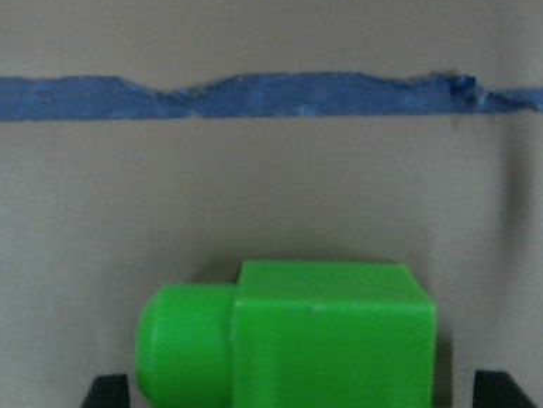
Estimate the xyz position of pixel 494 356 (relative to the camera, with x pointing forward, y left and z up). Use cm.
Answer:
(16.0, -5.3, -3.6)

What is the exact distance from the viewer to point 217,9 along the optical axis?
146mm

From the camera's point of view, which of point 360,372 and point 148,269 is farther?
point 148,269

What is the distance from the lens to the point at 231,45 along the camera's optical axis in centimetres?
14.7

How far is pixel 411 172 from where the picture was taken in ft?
0.50

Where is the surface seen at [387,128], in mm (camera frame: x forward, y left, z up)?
(151, -27, 17)

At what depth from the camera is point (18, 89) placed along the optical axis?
0.15m

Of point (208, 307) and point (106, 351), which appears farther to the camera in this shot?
point (106, 351)

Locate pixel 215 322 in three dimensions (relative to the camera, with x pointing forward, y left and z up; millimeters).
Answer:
(129, 11, -23)

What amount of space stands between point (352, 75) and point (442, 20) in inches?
0.92

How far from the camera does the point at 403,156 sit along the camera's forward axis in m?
0.15

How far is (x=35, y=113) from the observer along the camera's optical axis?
0.491ft

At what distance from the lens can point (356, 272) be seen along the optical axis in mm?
145

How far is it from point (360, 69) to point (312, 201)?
3.2 cm

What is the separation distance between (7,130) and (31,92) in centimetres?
1.1

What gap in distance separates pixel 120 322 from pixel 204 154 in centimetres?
4.6

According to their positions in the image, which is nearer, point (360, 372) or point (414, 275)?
point (360, 372)

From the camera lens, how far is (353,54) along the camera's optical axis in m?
0.15

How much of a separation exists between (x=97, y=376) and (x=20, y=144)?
0.06m

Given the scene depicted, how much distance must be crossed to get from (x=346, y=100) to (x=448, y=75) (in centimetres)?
2.4

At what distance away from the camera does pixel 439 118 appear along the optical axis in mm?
150
